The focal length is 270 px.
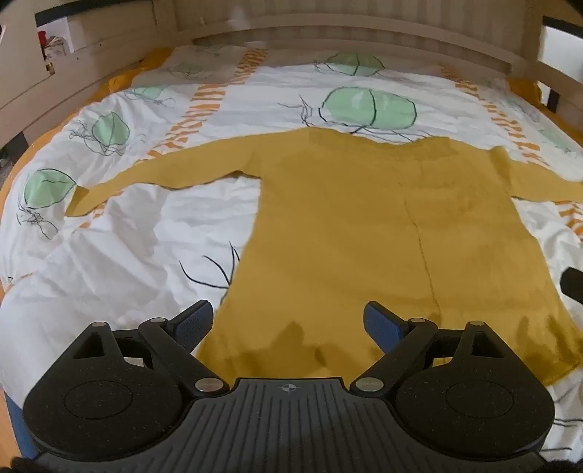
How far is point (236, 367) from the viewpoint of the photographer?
0.682 feet

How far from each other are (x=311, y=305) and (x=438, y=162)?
1.131ft

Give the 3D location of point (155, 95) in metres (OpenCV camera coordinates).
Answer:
(-0.405, -0.450, 0.667)

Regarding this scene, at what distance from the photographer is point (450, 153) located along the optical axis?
0.415 metres

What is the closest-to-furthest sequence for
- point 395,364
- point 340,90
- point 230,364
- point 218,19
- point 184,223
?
point 395,364 → point 230,364 → point 184,223 → point 340,90 → point 218,19

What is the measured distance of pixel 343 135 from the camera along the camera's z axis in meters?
0.478

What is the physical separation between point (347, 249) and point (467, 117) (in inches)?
22.61

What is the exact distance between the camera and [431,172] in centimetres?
38.1

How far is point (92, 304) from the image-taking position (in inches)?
7.48

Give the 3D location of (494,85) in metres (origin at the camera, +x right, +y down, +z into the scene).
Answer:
(0.901, -0.688, 0.767)

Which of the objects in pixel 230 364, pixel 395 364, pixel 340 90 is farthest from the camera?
pixel 340 90

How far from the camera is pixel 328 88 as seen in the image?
63.4 centimetres

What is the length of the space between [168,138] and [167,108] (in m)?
0.187

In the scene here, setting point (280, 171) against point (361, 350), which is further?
point (280, 171)

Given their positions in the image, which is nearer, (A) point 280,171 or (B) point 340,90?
(A) point 280,171

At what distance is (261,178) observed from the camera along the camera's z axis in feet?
1.312

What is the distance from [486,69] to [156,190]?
1.509 m

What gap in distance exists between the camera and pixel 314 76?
0.793 metres

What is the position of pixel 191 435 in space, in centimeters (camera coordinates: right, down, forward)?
(-2.0, 3.9, 4.3)

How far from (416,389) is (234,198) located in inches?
13.77

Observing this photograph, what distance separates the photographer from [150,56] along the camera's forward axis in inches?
34.42

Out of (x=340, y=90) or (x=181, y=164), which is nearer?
(x=181, y=164)

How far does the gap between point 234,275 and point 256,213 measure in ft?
0.340
